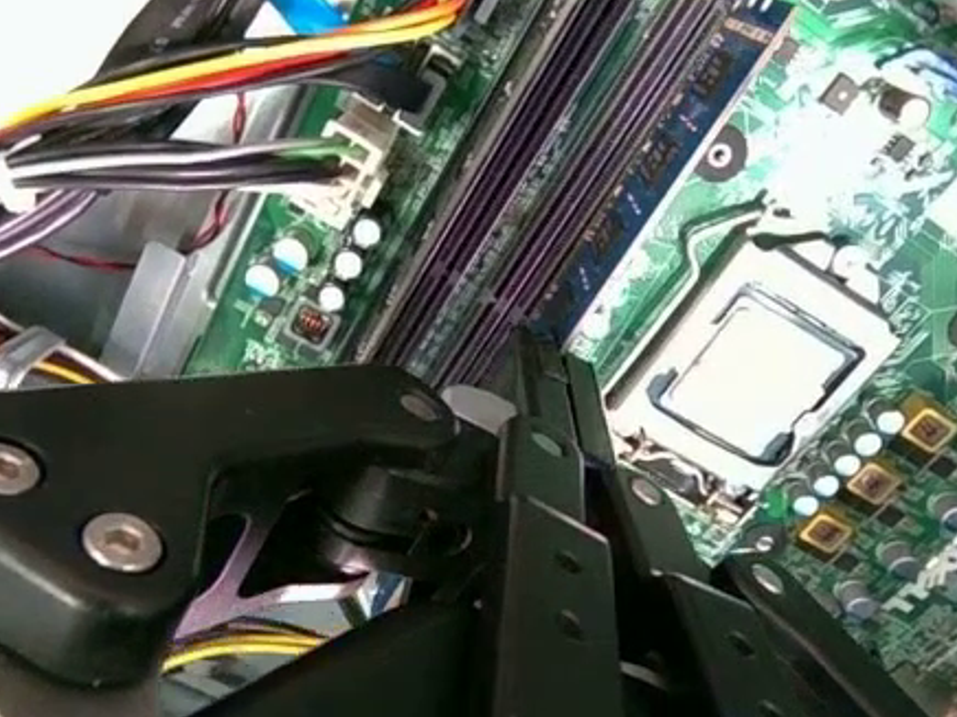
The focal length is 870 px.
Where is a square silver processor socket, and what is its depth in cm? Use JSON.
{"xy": [769, 345], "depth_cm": 20.2}
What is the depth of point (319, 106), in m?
0.184
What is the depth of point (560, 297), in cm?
18.6
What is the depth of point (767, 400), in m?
0.209
